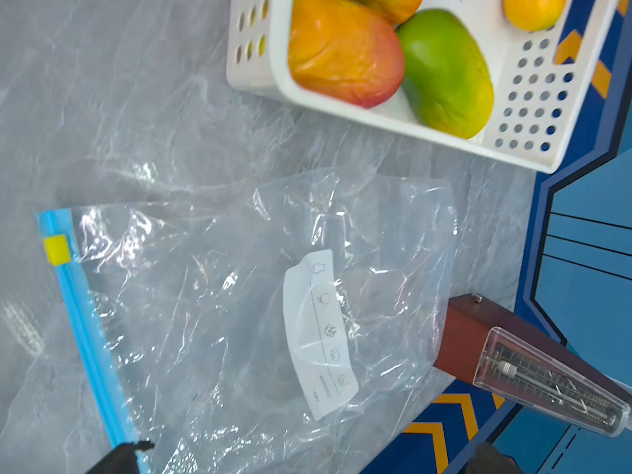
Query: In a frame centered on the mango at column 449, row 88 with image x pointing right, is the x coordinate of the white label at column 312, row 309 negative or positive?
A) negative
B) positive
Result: A)
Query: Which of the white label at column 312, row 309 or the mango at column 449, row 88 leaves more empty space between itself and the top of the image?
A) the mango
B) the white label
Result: B)
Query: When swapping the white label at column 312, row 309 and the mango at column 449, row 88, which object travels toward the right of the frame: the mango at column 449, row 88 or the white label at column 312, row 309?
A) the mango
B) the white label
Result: B)
